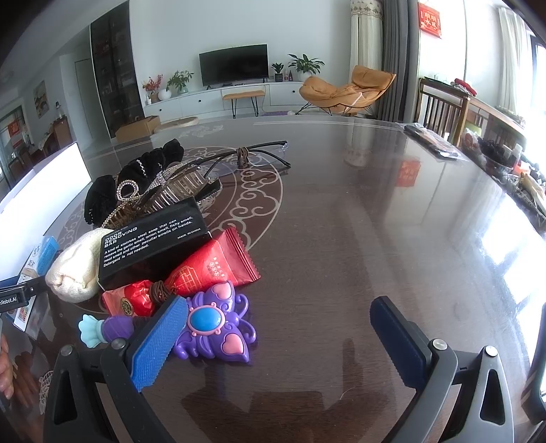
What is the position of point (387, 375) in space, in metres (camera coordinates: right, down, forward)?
(0.073, 0.097, 0.097)

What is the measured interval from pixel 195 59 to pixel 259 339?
3.21 metres

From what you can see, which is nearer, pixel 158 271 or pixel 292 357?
pixel 292 357

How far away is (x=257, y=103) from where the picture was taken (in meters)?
2.48

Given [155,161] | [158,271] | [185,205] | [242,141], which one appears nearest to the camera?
[158,271]

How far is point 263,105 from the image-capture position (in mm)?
2505

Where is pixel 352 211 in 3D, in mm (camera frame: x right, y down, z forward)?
(84, -11, 219)

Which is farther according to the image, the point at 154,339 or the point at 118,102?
the point at 118,102

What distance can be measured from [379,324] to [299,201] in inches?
6.57

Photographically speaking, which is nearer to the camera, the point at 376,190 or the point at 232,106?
the point at 376,190

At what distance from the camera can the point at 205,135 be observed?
44.3 cm

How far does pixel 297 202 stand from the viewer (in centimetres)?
23.4

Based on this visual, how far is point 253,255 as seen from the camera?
182 millimetres

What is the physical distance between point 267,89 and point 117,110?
2331mm

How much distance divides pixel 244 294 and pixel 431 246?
185 mm

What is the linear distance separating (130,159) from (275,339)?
0.48 meters

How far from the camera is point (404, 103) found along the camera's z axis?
1.86 metres

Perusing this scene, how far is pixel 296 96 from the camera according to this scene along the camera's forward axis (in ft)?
8.00

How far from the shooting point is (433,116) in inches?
60.12

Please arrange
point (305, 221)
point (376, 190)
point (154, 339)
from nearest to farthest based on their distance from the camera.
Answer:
point (154, 339) → point (305, 221) → point (376, 190)

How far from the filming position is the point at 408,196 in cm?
23.8

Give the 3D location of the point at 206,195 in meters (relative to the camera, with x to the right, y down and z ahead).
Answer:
(-0.068, -0.027, 0.214)

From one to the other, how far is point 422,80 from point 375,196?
7.767ft
